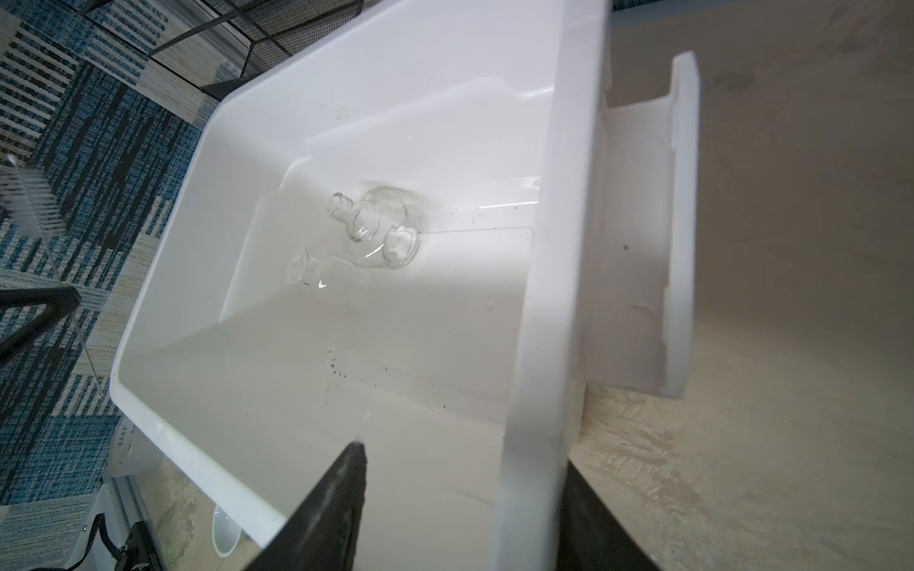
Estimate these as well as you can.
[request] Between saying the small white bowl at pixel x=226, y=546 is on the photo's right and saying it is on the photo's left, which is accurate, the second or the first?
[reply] the second
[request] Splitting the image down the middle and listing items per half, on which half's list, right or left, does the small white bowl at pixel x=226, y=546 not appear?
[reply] right
